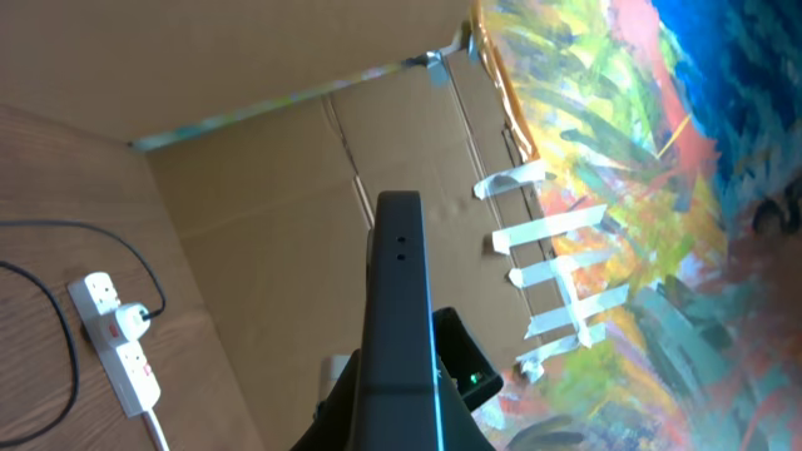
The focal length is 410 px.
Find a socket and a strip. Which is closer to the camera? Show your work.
Socket: pixel (132, 377), depth ≈ 55.8 cm
Strip: pixel (510, 179), depth ≈ 102.5 cm
Depths: 55.8 < 102.5
Answer: socket
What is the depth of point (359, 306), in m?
0.993
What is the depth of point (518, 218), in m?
1.031
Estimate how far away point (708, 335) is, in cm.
112.1
